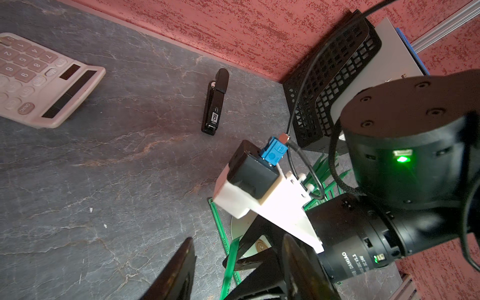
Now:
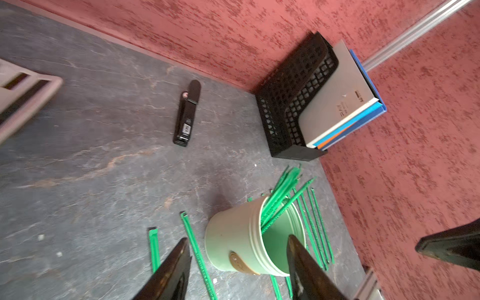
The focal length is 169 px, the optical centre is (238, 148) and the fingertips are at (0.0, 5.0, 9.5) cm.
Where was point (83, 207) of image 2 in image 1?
[124, 186]
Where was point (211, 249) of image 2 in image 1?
[236, 236]
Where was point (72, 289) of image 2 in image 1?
[115, 257]
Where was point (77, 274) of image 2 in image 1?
[119, 245]
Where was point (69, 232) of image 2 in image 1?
[113, 208]
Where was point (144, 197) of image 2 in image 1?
[175, 181]
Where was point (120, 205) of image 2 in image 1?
[155, 187]
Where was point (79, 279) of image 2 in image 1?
[121, 250]
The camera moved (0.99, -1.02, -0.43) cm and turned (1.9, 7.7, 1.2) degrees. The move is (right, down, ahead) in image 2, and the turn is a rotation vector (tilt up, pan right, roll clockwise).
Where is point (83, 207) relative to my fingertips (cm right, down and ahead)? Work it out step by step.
Same point in image 1: (124, 186)
Lens distortion: small
With the camera's turn undone = (124, 186) rotated by (-1.9, -7.7, -1.2) degrees = (87, 199)
Parallax in y = 199 - 207 = -8 px, too small to triangulate
Depth ~ 24.3 cm
Right of the camera ~ -22.3 cm
Down from the camera ~ 7.9 cm
Offset = (right, down, depth) - fingertips = (-22.3, 7.9, 24.3) - (0.0, 5.0, 9.5) = (-22.3, 2.9, 14.8) cm
Between the fingers? no
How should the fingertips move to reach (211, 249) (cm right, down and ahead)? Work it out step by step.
Same point in image 1: (236, 236)
Lens distortion: small
With the camera's turn undone = (236, 236) rotated by (-1.9, -7.7, -1.2) degrees = (215, 244)
Parallax in y = 244 - 249 = -5 px, too small to triangulate
Depth ~ 31.2 cm
Right of the camera ~ -5.0 cm
Down from the camera ~ 17.4 cm
Offset = (right, down, depth) - fingertips = (-5.0, 17.4, 31.2) - (0.0, 5.0, 9.5) = (-5.0, 12.4, 21.7) cm
Between the fingers? no
